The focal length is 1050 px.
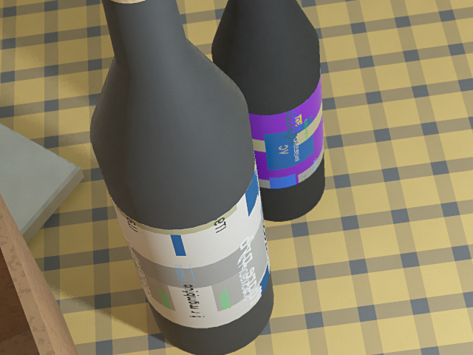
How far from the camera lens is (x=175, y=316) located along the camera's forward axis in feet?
1.938

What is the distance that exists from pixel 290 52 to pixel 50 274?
0.750 ft

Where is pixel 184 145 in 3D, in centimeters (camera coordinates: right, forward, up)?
(-2.3, 46.4, 1.4)

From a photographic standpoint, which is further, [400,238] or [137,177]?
[400,238]

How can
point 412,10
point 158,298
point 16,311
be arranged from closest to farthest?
point 158,298
point 16,311
point 412,10

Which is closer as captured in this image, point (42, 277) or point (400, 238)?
point (42, 277)

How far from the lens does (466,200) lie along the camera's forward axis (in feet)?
2.206

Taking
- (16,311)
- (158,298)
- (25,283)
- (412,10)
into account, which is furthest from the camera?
(412,10)

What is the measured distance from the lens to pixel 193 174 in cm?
47.2

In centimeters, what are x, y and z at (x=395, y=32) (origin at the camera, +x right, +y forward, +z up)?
(11.5, 75.5, 10.4)

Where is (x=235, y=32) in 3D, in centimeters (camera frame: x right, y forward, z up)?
(-0.1, 54.8, 7.6)

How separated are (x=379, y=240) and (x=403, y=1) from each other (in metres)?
0.203

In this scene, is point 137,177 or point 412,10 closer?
point 137,177

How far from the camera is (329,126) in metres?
0.715

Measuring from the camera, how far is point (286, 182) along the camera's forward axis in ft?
2.096

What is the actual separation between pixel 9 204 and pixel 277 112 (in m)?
0.209

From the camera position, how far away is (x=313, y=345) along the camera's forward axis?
2.058ft

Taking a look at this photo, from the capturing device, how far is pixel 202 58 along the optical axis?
46.5cm

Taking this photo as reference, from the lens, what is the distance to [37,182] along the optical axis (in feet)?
2.276

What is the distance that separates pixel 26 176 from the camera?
69.7 cm

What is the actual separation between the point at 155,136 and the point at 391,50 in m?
0.330

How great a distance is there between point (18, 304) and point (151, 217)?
161mm

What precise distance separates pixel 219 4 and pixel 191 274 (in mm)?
304
